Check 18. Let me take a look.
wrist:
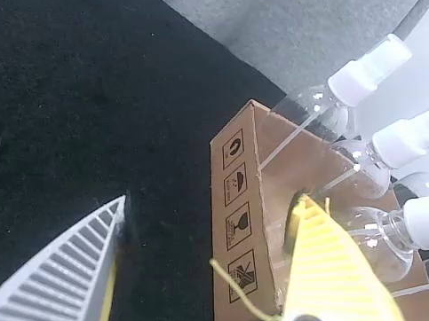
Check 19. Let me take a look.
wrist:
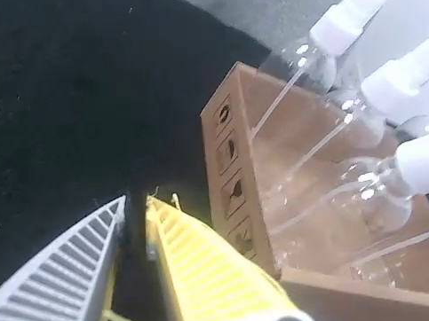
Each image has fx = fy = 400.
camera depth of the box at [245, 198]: 22.3 cm
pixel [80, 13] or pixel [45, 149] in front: pixel [45, 149]
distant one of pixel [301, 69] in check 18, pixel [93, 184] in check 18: pixel [301, 69] in check 18
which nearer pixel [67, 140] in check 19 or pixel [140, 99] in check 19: pixel [67, 140] in check 19
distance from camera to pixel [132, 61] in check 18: 33.8 cm
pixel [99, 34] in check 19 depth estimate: 32.3 cm
